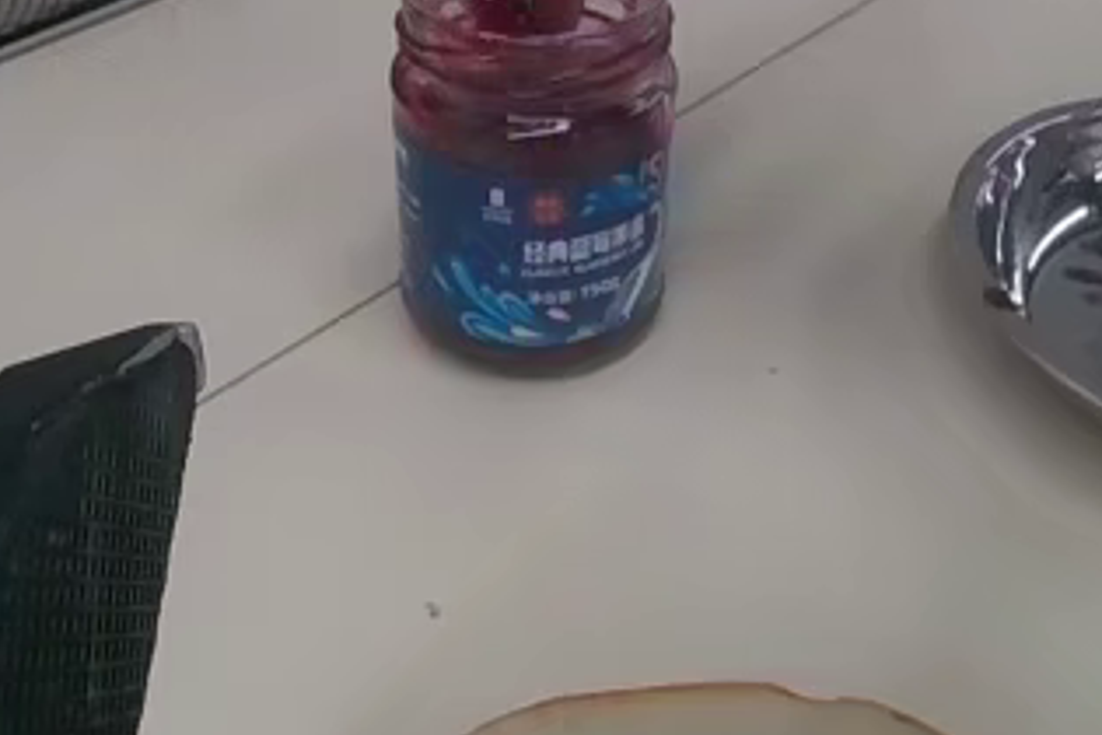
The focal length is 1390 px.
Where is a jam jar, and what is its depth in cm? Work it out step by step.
Pixel: (530, 138)
Endpoints: (396, 163), (669, 149)
Size in the image = √((669 - 396)² + (163 - 149)²) = 273 px
Real size ≈ 5.3 cm
Distance = focal length × real size / size in the image = 1390 × 5.3 / 273 = 27.0 cm
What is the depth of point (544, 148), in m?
0.255
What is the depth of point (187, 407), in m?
0.103
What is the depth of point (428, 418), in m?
0.280
